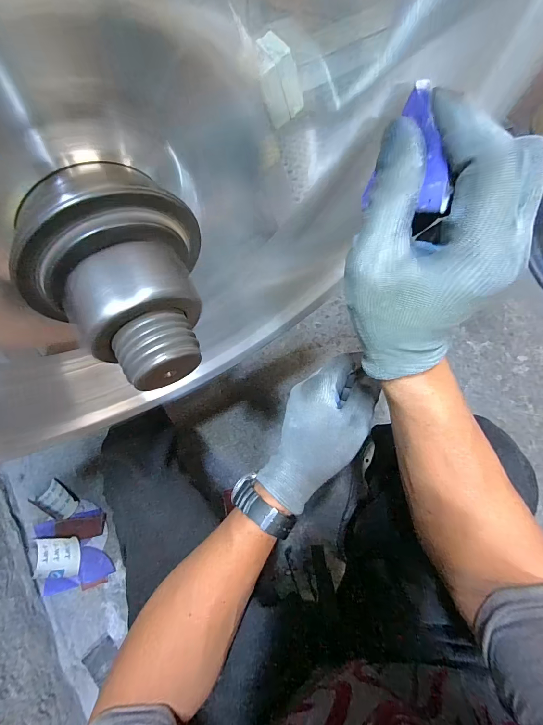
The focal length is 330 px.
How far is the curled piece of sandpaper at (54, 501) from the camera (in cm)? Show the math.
Edges: (44, 490), (72, 515)
Real span ≈ 9.1 cm
Span in pixels = √((72 − 44)² + (515 − 490)²) = 38 px
Distance from the camera = focal length × real span / span in pixels = 330 × 9.1 / 38 = 79.0 cm
